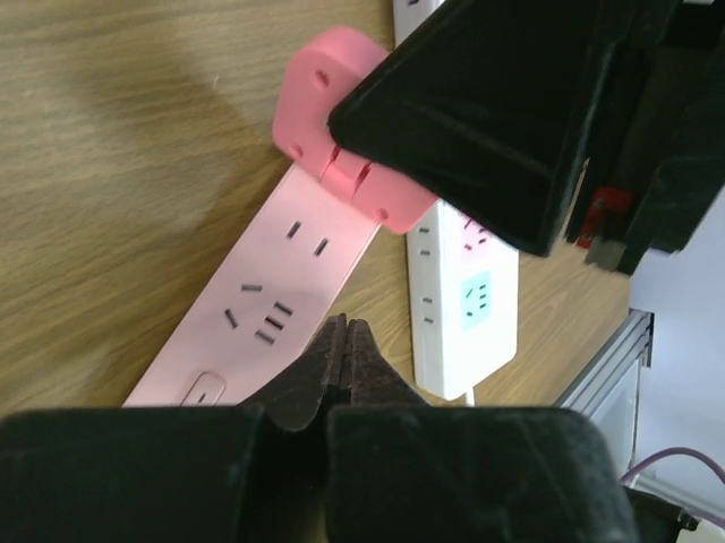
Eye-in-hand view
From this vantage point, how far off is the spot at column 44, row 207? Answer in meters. approximately 0.143 meters
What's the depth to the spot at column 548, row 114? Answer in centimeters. approximately 9.2 centimeters
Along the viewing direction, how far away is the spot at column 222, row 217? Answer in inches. approximately 7.3 inches
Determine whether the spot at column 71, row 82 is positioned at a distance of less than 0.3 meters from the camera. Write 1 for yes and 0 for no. 1
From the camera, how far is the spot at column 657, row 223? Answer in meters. approximately 0.085 meters
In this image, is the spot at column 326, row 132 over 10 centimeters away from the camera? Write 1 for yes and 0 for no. 1
